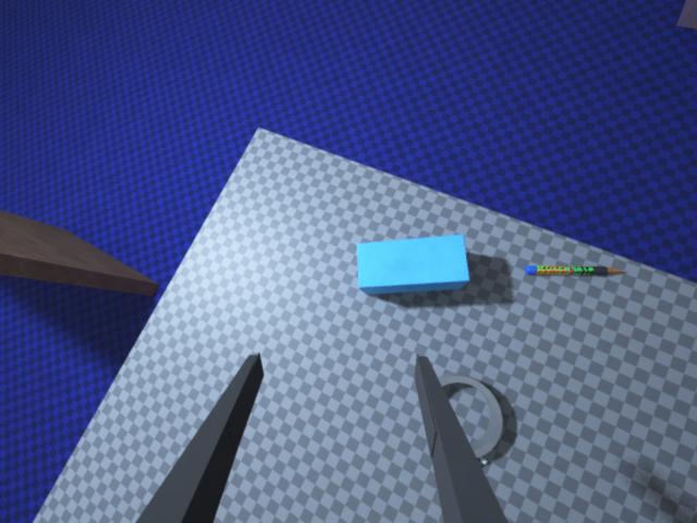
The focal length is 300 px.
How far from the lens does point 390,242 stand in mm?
375

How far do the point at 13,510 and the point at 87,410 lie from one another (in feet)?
1.499

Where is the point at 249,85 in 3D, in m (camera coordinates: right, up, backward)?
(-0.474, 0.846, -1.454)

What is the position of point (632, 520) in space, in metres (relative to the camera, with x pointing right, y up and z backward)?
(0.311, -0.284, -0.332)

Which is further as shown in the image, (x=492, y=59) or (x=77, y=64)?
(x=77, y=64)

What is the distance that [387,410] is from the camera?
40.0 centimetres

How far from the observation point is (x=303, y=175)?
19.75 inches

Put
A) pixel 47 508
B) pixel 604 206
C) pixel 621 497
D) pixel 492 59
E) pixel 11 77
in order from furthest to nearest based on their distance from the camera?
pixel 11 77 → pixel 492 59 → pixel 604 206 → pixel 47 508 → pixel 621 497

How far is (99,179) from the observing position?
149.3cm

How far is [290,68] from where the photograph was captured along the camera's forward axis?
4.705ft

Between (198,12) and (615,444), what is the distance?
2.303 meters

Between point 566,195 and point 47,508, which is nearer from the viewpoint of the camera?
point 47,508

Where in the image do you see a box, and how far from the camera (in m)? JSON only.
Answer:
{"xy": [413, 265], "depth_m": 0.364}

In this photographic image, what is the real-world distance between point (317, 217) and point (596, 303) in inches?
15.60

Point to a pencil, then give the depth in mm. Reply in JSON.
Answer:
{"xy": [571, 270], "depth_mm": 388}

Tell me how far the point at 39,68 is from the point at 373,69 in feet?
6.488

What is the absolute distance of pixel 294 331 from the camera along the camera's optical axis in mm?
446

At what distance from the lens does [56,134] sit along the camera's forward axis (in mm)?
1619

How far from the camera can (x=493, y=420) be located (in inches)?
14.18
